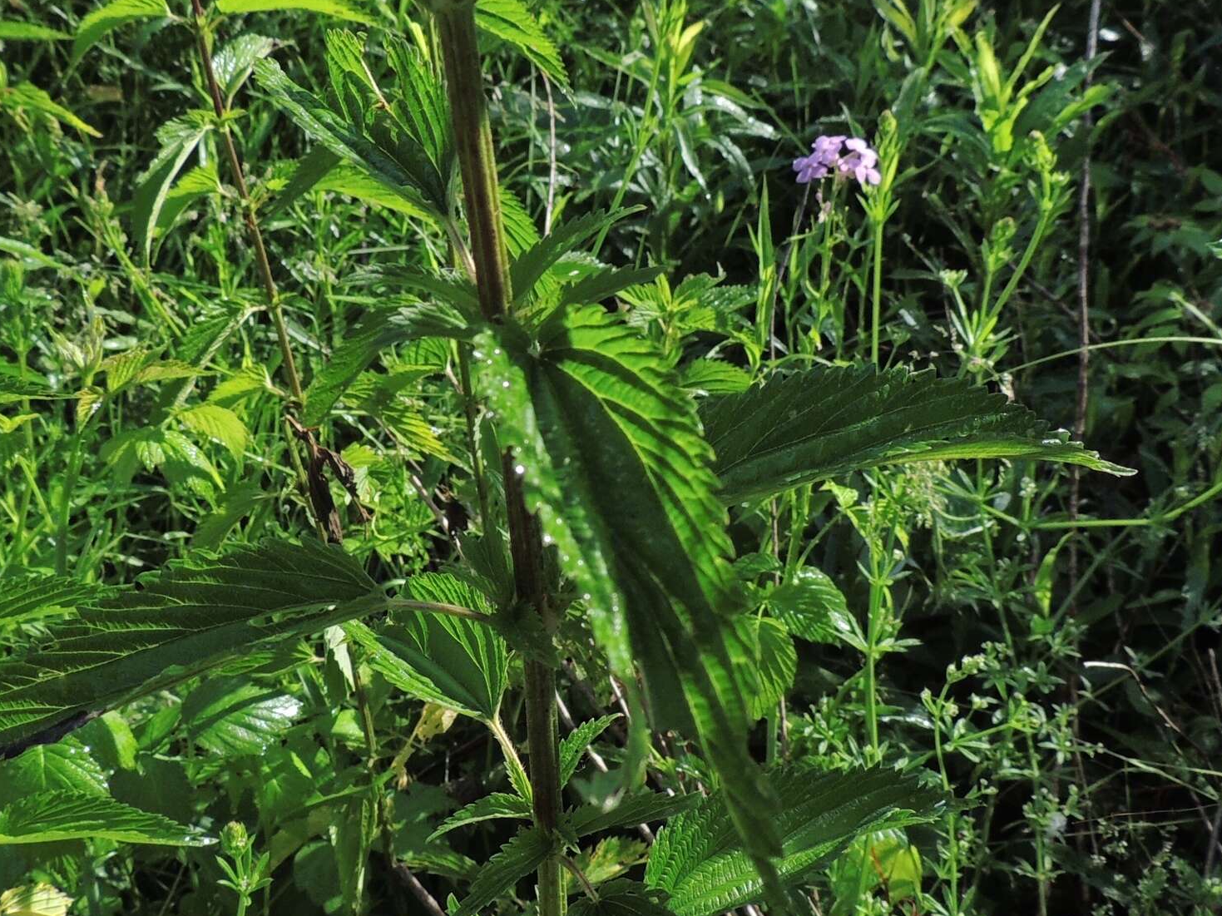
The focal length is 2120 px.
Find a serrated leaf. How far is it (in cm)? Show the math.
Position in the image: (637, 527)
Edge pixels: (545, 322), (769, 849)
Size in pixels = √((769 − 545)² + (849 − 322)²) = 573 px
True size ≈ 10.0 cm
Depth = focal length × true size ÷ size in pixels = 2120 × 10.0 ÷ 573 = 37.0 cm
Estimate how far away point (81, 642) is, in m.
0.423
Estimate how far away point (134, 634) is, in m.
0.425
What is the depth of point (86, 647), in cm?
42.3
